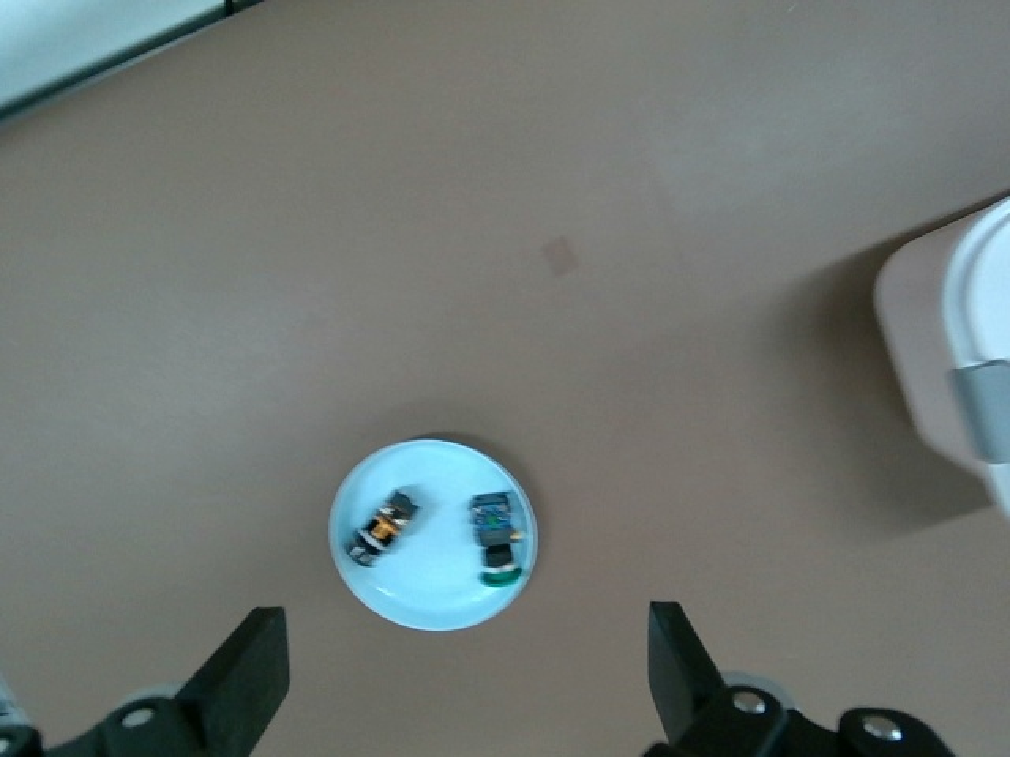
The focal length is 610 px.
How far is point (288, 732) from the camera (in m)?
0.614
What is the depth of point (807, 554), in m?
0.556
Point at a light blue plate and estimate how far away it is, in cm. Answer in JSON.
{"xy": [426, 587], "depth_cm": 57.6}
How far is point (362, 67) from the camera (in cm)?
50.5
